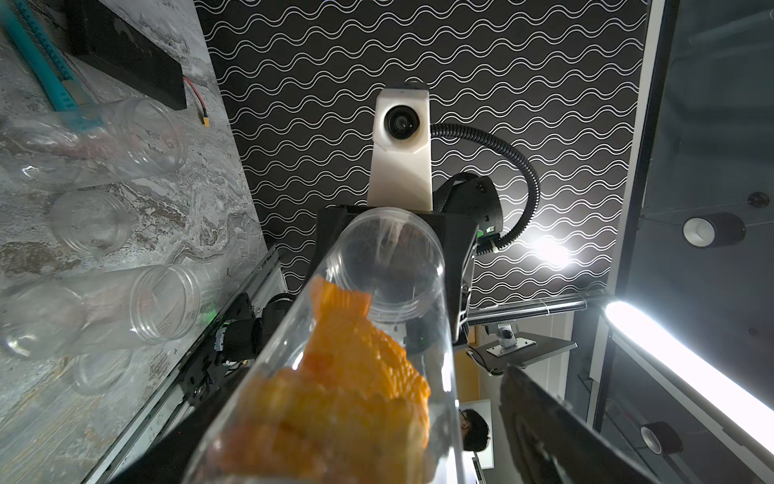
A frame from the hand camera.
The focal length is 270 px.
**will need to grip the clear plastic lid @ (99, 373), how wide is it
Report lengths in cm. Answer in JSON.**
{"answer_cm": 4.0}

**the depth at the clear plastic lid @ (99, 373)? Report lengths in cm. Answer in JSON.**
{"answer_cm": 28.1}

